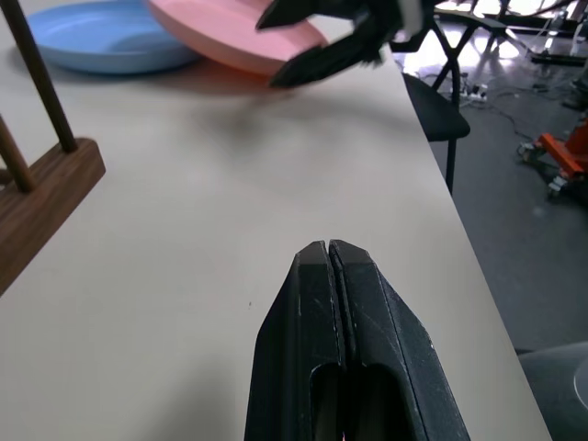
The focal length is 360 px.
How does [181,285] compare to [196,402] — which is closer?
[196,402]

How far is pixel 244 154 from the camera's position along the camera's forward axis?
0.798 feet

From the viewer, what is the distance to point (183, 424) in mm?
118

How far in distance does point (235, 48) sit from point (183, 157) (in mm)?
114

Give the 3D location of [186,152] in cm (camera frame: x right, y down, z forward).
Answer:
(-7.1, -4.7, 24.1)

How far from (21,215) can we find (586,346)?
0.400 m

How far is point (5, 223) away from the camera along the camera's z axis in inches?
6.20

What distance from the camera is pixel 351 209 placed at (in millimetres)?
211

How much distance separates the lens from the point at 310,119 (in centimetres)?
28.7

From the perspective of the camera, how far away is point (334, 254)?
8.5cm

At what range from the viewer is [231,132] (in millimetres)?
263

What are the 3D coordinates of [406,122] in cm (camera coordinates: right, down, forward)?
(9.4, -8.4, 30.1)

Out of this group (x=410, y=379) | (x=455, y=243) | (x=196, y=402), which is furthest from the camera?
(x=455, y=243)

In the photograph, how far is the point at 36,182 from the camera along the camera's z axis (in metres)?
0.178

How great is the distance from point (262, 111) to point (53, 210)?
0.169m

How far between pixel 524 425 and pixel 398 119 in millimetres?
238

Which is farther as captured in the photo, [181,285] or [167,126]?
[167,126]

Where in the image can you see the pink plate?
(230, 31)
